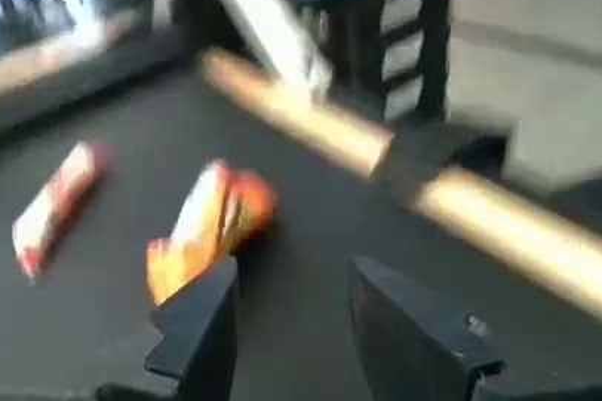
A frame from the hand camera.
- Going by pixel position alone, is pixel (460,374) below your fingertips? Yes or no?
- Yes.
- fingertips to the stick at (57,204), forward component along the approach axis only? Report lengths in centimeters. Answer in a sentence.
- Along the gripper's pointing direction, the stick at (57,204) lies ahead of the fingertips by 12.3 centimeters.
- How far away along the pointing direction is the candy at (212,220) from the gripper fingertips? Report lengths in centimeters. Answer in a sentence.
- Looking down the gripper's axis, the fingertips are behind the candy at (212,220) by 6.2 centimeters.
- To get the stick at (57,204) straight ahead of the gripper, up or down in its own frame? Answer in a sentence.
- For pointing at the stick at (57,204), the required vertical shift in gripper coordinates is down.
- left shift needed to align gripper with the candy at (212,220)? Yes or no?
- yes
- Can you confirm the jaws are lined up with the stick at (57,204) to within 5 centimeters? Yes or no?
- no
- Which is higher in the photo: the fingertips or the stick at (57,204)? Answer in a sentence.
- The stick at (57,204) is higher in the photo.
